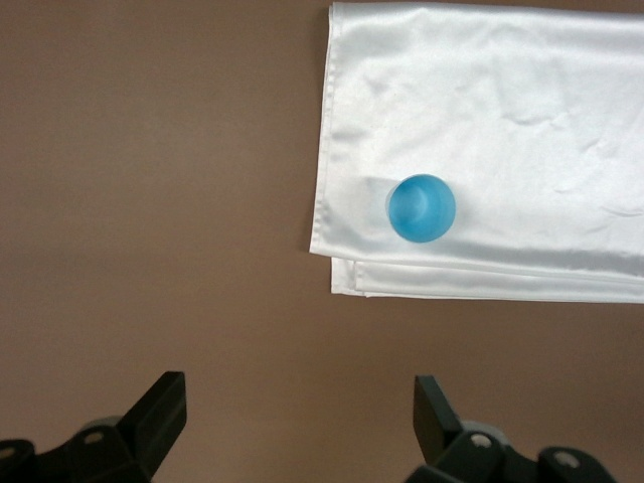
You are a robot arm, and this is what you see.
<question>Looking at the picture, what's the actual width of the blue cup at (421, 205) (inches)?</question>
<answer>Probably around 3.1 inches.</answer>
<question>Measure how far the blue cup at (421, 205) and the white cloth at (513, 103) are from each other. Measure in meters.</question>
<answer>About 0.186 meters.</answer>
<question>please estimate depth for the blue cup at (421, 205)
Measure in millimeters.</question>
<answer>It's roughly 448 millimeters from the lens.</answer>
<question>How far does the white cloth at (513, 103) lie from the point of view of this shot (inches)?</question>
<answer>The depth is 19.0 inches.</answer>
